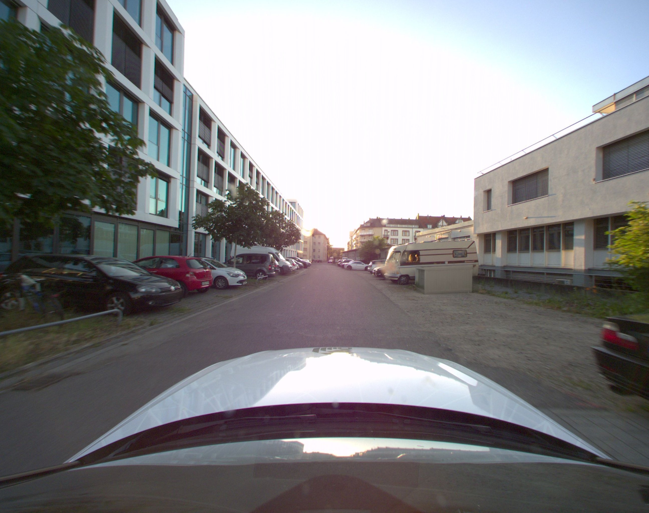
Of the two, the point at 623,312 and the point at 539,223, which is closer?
the point at 623,312

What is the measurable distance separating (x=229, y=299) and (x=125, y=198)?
4634 mm

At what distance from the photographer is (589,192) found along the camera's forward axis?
12.4 m

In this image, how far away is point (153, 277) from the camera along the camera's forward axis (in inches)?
272

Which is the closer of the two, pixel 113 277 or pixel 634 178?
pixel 113 277

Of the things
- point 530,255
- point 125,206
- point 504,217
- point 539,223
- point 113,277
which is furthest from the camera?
point 504,217

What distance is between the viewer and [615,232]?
6.15 metres

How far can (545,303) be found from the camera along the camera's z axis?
841 cm

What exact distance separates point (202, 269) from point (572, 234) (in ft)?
63.7

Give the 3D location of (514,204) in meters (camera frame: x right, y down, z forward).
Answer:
(12.89, -3.47, 16.87)

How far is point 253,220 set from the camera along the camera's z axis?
1290 centimetres

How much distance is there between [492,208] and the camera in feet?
62.1

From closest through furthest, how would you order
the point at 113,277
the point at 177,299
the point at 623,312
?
the point at 623,312, the point at 113,277, the point at 177,299

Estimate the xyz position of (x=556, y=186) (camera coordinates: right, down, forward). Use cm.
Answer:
(1318, -392, 1408)

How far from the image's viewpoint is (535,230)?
18.7m

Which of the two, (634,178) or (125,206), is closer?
(125,206)

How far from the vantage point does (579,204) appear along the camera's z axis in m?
12.8

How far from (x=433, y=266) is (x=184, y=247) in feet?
70.2

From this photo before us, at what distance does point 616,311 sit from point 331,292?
30.0 ft

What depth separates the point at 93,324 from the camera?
486 centimetres

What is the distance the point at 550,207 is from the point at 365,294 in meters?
12.9

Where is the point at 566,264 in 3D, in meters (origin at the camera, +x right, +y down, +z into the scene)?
(13.95, 0.55, 14.27)

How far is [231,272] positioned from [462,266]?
13.3m
